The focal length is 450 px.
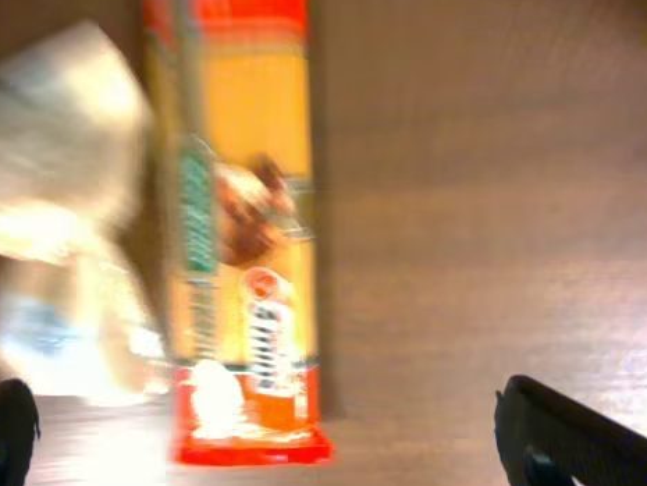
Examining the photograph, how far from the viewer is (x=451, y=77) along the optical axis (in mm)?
270

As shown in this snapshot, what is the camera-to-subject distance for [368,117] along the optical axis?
27.4cm

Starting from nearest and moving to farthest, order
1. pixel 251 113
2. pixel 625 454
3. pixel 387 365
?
pixel 625 454 → pixel 251 113 → pixel 387 365

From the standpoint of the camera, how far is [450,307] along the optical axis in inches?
11.33

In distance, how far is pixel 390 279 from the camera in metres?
0.286

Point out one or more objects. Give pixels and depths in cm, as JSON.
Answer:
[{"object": "pale crinkled bag", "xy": [27, 174], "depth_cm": 24.5}, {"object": "pasta packet", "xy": [242, 231], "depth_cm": 25.1}]

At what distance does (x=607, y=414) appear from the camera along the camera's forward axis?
11.55 inches

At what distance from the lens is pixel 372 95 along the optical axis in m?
0.272

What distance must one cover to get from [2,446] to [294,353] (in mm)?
193

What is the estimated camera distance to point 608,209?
278 mm

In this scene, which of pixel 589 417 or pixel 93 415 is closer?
pixel 589 417

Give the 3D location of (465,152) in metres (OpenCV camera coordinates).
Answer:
(0.082, -0.053, 0.276)

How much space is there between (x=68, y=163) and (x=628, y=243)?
329 mm

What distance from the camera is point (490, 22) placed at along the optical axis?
0.266 metres

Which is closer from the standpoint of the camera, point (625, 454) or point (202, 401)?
point (625, 454)

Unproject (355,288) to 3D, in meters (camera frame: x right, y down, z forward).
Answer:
(0.019, 0.029, 0.287)

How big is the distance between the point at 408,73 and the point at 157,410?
27.2 centimetres

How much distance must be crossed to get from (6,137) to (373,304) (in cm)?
24.7
